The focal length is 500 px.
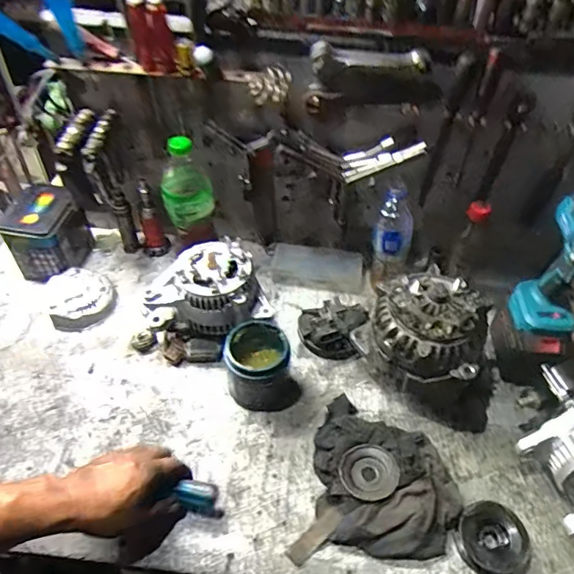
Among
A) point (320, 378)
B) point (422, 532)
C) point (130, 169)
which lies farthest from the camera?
point (130, 169)

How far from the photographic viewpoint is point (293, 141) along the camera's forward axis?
752mm

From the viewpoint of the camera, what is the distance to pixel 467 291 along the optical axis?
669 millimetres

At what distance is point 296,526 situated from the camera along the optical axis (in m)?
0.625

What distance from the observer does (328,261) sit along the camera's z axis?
3.008 feet

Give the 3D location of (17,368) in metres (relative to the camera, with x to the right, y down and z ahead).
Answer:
(-0.410, 0.124, 0.758)

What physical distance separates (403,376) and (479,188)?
345mm

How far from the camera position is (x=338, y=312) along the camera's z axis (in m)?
0.794

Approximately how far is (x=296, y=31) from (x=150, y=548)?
705 millimetres

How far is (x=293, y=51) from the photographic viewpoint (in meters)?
0.716

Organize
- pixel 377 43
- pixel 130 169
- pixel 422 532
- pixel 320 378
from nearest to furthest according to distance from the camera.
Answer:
pixel 422 532 < pixel 377 43 < pixel 320 378 < pixel 130 169

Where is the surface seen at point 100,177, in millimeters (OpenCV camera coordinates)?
(-283, -166, 760)

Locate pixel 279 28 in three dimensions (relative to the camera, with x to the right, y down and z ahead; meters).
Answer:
(-0.011, -0.371, 0.716)

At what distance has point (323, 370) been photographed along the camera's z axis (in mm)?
784

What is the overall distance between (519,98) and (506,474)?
52.1cm

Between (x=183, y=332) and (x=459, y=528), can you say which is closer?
(x=459, y=528)

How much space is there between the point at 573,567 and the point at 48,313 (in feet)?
2.729

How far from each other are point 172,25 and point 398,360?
0.559 m

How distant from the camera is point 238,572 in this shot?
0.591 meters

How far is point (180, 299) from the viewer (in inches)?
28.76

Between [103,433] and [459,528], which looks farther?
[103,433]

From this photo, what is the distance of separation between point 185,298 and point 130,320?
0.153 metres

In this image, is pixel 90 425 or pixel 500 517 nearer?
pixel 500 517
